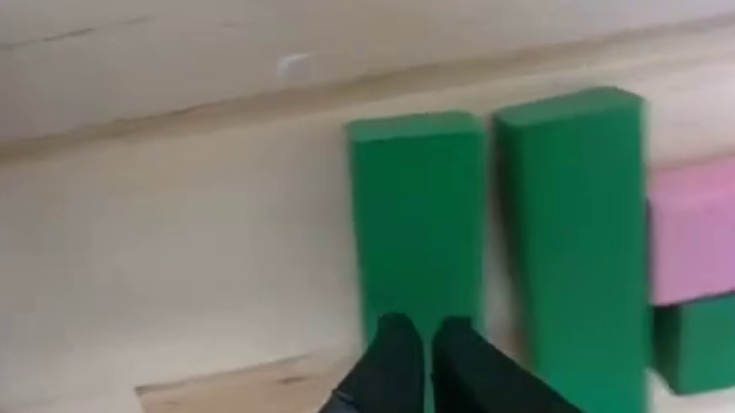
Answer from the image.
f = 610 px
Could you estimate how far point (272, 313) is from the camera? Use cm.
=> around 13.0 cm
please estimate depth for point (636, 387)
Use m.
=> around 0.126 m
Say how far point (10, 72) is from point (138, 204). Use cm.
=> around 3.2 cm
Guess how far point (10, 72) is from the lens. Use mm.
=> around 109 mm
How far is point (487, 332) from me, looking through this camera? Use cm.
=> around 12.9 cm
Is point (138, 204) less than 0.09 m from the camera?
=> nope
